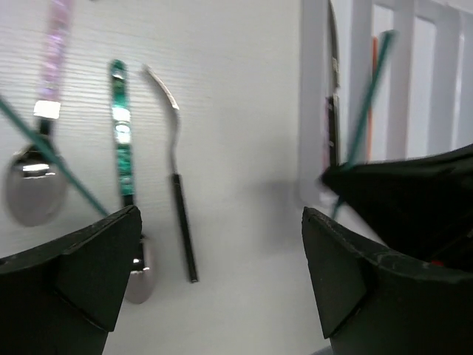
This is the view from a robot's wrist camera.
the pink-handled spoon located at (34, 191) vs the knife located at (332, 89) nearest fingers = pink-handled spoon
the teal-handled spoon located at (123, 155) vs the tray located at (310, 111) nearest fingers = teal-handled spoon
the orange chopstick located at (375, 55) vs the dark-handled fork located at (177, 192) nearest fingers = dark-handled fork
